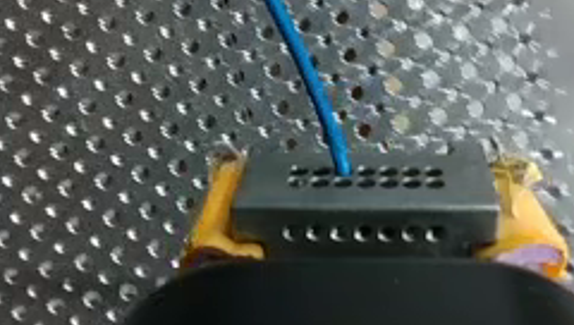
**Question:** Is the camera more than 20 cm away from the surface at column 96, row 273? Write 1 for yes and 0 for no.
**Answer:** 1

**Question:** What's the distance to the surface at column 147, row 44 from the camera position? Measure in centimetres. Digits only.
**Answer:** 39.5

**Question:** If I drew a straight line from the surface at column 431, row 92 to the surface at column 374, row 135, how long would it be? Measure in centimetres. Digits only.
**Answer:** 3.9

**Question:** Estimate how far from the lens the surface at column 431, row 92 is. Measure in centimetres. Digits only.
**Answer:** 38.1

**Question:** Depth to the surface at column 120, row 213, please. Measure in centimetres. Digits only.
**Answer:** 40.5

